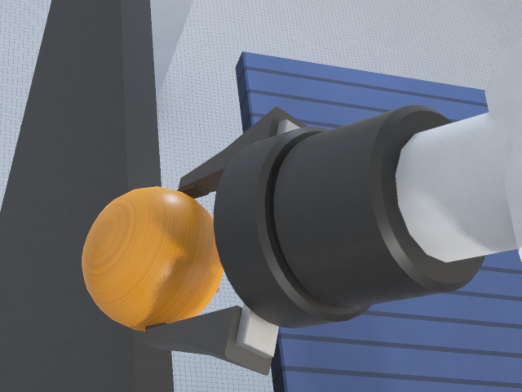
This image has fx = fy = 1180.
Q1. By how much does the camera's distance to the point at (2, 43) exceed its distance to the point at (446, 265) (cm)? No need to be exact. Answer in JSON.
A1. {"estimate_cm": 170}

Q2. Measure the point at (91, 269) to the point at (390, 138), straight line. [cm] No need to be exact. Answer in JSON.
A2. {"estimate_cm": 18}

Q3. Length of the straight line joining the point at (506, 215) and the point at (2, 43) (cm)? No need to be exact. Answer in JSON.
A3. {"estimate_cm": 185}

Q4. Give me the depth of the point at (390, 138). [cm] No need to be exact. Answer in JSON.
A4. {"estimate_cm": 44}

Q5. Distance from camera: which is greater, the point at (91, 269) or the point at (506, 215)? Answer in JSON.
A5. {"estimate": "point at (91, 269)"}

Q6. What distance separates the point at (325, 136) from the camera (cm)? No need to be exact. Answer in JSON.
A6. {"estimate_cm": 47}

Q7. Distance, the point at (446, 265) to the point at (325, 136) (cm)? No need to be exact. Answer in JSON.
A7. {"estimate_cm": 7}

Q8. What is the depth value of the point at (377, 268) (cm)? No need to be exact. Answer in JSON.
A8. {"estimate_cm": 44}

